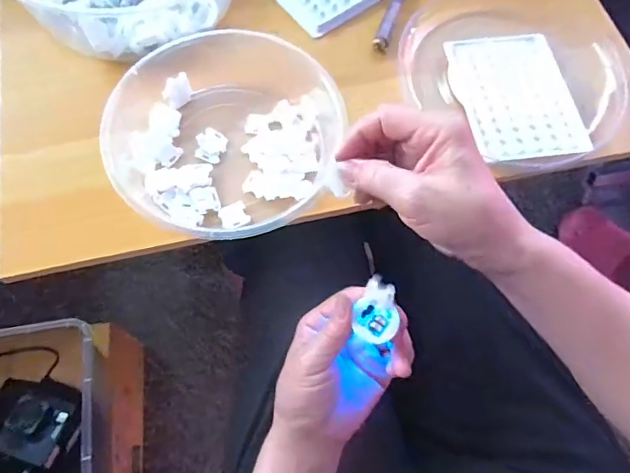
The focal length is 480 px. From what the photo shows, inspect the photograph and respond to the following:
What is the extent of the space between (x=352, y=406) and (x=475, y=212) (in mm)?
181

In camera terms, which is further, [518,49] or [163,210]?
[518,49]

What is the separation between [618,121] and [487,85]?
4.41 inches

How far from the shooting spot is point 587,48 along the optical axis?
0.458 meters

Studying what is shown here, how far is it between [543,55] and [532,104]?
5.9 centimetres

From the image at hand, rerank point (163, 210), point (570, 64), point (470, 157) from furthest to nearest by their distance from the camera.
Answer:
point (570, 64)
point (163, 210)
point (470, 157)

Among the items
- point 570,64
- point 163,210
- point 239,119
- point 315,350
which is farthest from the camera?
point 570,64

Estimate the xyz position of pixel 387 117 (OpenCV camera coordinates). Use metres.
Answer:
(0.044, -0.073, 0.298)

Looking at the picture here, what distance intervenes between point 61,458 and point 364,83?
572 mm

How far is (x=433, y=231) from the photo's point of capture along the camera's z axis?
0.290 meters

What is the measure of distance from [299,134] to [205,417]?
0.628 meters

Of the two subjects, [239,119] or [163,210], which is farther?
[239,119]

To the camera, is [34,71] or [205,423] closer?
[34,71]

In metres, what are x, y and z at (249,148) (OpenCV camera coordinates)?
(-0.057, -0.076, 0.411)

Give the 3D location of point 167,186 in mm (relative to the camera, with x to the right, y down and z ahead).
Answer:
(-121, -41, 388)

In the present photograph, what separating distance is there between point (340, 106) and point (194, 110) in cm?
13.3

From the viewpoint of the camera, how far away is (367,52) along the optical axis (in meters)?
0.453

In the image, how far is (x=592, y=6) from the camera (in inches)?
19.37

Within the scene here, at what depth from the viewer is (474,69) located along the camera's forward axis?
45.5cm

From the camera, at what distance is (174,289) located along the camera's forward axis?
902 millimetres

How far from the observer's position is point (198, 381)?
873 millimetres

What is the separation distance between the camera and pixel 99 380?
0.647 metres

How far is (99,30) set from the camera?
425mm
